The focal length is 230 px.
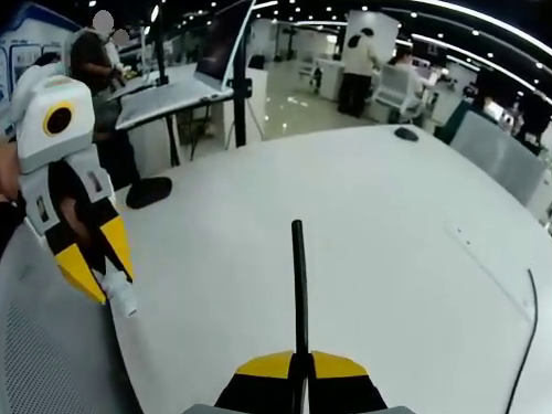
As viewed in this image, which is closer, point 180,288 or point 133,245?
point 180,288

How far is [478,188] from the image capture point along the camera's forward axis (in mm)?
560

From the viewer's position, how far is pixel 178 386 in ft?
0.586

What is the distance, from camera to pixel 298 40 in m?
4.473

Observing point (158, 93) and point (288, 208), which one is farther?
point (158, 93)

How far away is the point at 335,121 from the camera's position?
3052 millimetres

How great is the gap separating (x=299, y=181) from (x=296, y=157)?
105 mm

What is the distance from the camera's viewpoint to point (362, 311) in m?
0.259

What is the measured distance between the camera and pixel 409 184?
0.503m

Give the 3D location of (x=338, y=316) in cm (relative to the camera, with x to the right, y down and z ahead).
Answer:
(7.6, 13.3, 25.6)

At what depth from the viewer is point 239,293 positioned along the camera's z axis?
0.277 metres

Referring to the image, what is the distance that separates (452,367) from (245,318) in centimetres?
28.5

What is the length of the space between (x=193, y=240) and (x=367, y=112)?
11.551 feet

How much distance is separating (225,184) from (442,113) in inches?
218.97

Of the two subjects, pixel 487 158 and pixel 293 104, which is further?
pixel 293 104

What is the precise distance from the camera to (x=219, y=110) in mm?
1953

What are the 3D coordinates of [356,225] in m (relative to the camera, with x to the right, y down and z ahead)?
(0.136, 0.030, 0.381)
